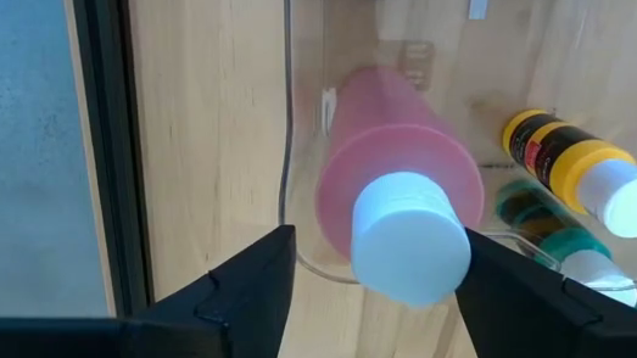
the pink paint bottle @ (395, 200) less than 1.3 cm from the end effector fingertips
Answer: no
